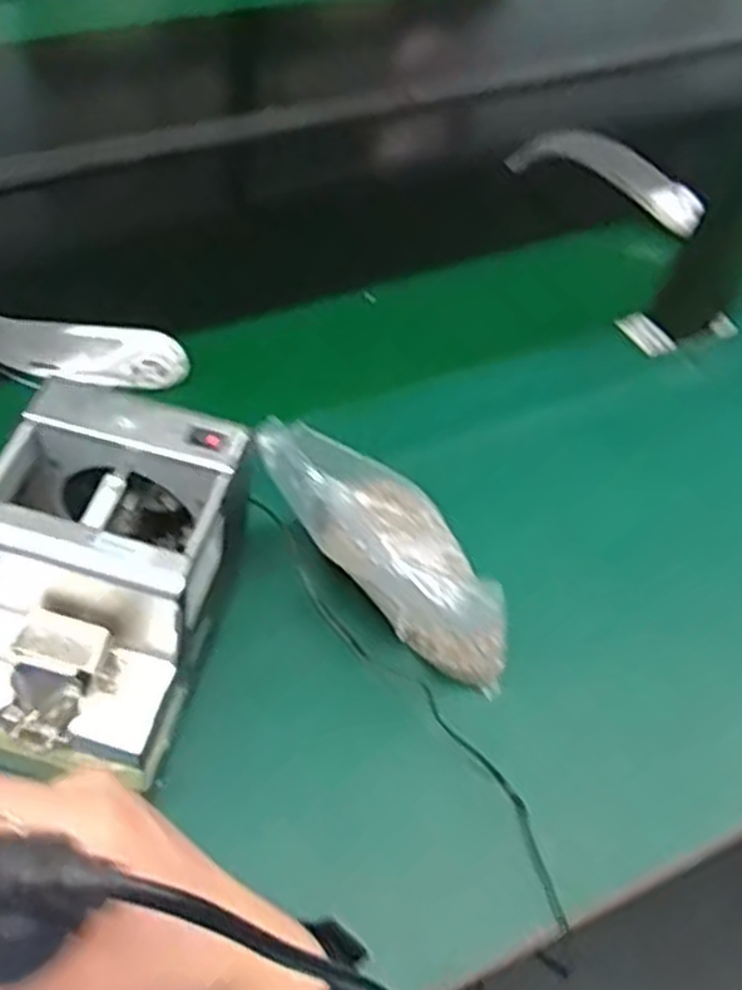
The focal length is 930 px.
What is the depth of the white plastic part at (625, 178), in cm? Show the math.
Edges: (526, 142), (705, 213)
Actual size ≈ 20.0 cm
Size in pixels = √((705 - 526)² + (213 - 142)²) = 193 px
Distance from the camera = focal length × actual size / size in pixels = 930 × 20.0 / 193 = 96.4 cm
